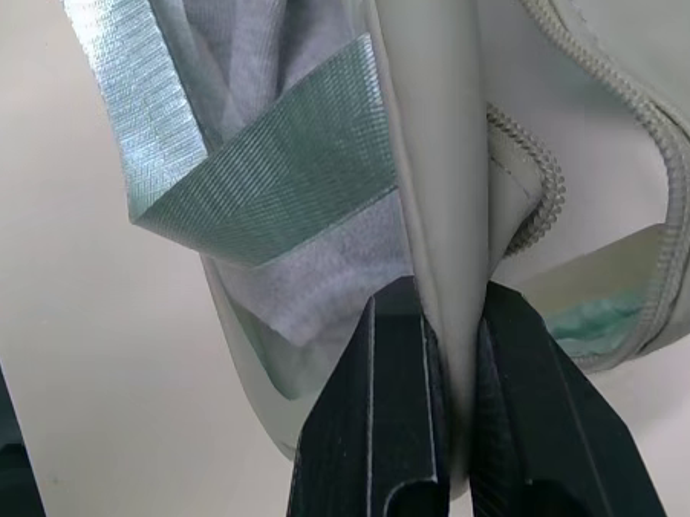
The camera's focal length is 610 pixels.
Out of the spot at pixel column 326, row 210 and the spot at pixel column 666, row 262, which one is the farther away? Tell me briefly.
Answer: The spot at pixel column 326, row 210 is further away.
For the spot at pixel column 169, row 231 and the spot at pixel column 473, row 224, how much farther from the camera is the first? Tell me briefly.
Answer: The spot at pixel column 169, row 231 is 5.4 centimeters farther back.
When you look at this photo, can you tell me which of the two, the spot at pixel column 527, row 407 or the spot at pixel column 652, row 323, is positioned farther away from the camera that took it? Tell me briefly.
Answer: The spot at pixel column 652, row 323 is the more distant one.
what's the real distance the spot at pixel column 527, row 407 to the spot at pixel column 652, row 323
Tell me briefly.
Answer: That's roughly 4.3 centimeters.
